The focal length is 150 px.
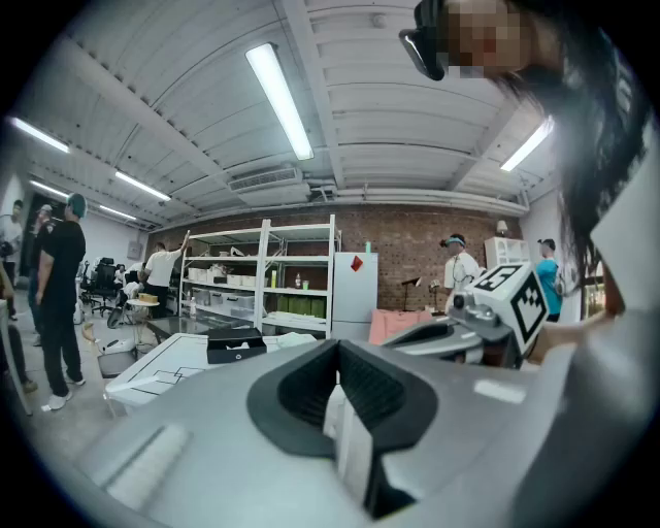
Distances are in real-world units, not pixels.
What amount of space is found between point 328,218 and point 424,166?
185.2 cm

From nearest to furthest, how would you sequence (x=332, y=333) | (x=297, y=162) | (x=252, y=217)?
(x=332, y=333), (x=297, y=162), (x=252, y=217)

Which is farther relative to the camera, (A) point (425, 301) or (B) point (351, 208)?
(B) point (351, 208)

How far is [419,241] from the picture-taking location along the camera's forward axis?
244.2cm

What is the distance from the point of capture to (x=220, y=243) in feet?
10.247

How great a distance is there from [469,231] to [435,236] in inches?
29.69

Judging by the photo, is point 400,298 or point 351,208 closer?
point 400,298

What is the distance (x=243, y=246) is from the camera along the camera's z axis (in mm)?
3000

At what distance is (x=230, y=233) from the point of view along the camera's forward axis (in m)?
2.359

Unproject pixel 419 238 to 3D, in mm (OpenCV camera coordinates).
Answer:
(1491, -430, 2447)

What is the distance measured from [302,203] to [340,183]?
31.46 inches

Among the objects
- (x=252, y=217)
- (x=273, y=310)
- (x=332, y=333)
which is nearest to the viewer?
(x=332, y=333)

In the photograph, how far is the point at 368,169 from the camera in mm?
2296

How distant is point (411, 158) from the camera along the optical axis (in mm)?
1928

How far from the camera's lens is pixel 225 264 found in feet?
8.741

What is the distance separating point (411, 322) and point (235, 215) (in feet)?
12.883

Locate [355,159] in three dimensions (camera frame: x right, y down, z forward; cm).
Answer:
(35.1, -158.7, 208.9)

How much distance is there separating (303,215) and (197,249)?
3017 millimetres

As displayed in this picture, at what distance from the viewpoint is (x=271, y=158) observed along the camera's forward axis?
184.0 centimetres

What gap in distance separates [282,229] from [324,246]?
801 mm

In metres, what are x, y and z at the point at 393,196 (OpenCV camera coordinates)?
(1.004, -1.105, 2.338)

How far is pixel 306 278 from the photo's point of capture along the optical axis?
2600mm
